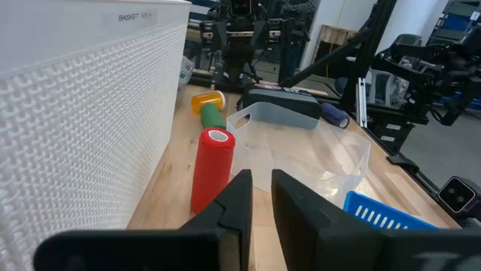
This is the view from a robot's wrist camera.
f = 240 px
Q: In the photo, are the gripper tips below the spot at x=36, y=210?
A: nope
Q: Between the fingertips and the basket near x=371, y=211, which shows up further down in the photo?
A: the basket near x=371, y=211
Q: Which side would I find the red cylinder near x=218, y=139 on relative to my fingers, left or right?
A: left
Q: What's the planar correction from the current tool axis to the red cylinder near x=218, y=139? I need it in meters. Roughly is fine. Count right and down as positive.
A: (-0.04, 0.04)
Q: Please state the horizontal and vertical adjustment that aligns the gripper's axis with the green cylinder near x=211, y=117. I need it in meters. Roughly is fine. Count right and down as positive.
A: (-0.07, 0.07)
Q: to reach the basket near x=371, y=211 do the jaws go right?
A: yep
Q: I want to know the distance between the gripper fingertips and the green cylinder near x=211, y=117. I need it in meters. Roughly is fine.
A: 0.38
